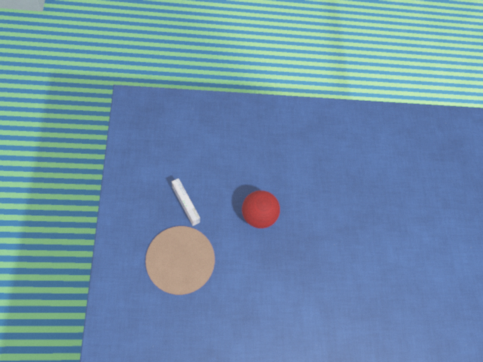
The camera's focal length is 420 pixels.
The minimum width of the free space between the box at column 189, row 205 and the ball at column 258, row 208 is 6.3 cm.
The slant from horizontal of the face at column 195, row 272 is 0 degrees.
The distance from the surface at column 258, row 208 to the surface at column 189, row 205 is 10.3 cm.
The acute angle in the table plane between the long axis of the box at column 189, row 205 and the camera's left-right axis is 61 degrees.
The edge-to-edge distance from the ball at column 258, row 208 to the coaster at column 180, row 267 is 6.2 cm.
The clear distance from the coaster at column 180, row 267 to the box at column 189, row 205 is 0.4 cm.
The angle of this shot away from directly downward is 22 degrees.
